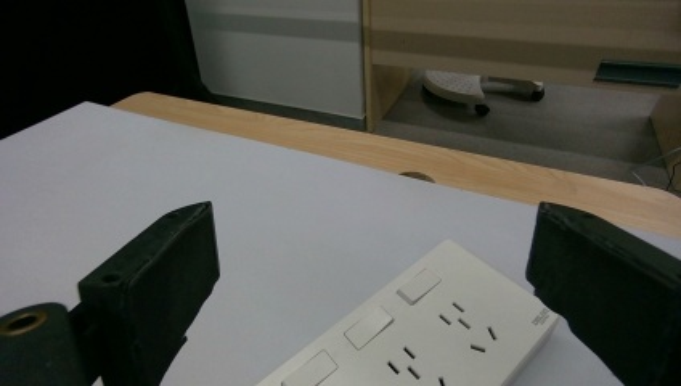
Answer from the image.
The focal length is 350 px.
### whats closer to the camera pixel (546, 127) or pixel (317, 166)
pixel (317, 166)

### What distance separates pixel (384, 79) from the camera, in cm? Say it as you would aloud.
one hundred sixty-one centimetres

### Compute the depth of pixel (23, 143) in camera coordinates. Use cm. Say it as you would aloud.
forty-eight centimetres

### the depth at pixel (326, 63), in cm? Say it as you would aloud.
one hundred forty-eight centimetres

